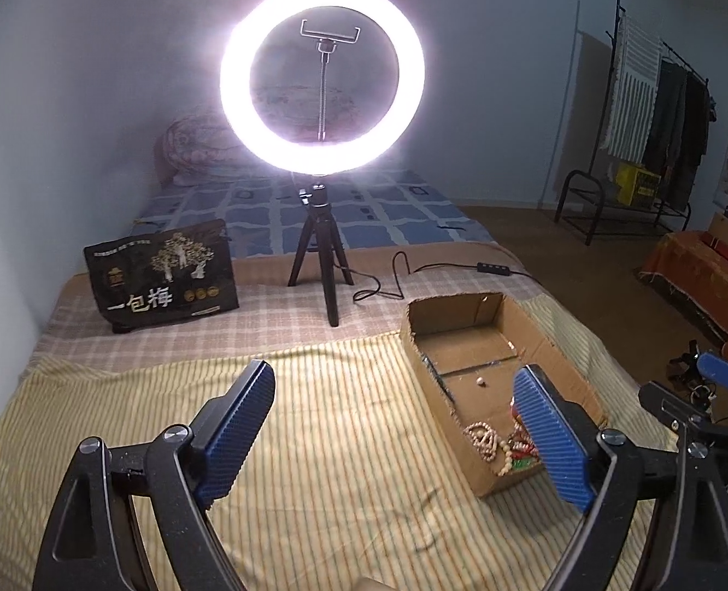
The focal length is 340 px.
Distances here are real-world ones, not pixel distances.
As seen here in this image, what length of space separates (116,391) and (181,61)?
1362 mm

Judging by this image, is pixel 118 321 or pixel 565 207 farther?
pixel 565 207

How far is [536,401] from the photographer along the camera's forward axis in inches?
3.78

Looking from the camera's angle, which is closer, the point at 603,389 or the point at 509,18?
the point at 603,389

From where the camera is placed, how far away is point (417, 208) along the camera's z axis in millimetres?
985

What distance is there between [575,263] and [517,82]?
1.102 m

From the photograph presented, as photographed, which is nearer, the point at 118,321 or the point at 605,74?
the point at 118,321

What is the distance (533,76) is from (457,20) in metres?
0.596

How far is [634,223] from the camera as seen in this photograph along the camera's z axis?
2.069 m

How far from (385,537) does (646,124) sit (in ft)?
7.962

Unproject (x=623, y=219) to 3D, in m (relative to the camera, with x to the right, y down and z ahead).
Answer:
(2.047, -0.579, 2.035)

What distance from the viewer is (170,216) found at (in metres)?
0.846

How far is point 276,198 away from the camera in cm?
96.5

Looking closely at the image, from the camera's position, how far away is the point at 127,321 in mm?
431

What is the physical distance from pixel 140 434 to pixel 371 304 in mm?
397

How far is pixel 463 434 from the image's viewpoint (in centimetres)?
28.6

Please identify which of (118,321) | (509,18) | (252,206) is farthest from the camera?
(509,18)

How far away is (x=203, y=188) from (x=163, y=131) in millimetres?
316

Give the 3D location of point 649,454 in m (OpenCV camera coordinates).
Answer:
(0.076, 0.046, 0.059)

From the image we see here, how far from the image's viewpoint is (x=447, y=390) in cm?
39.5

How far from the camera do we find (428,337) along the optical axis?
0.473 m

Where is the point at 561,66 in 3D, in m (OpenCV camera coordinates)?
(1.209, -1.422, 1.465)

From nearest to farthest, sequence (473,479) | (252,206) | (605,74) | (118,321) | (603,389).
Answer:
1. (473,479)
2. (603,389)
3. (118,321)
4. (252,206)
5. (605,74)
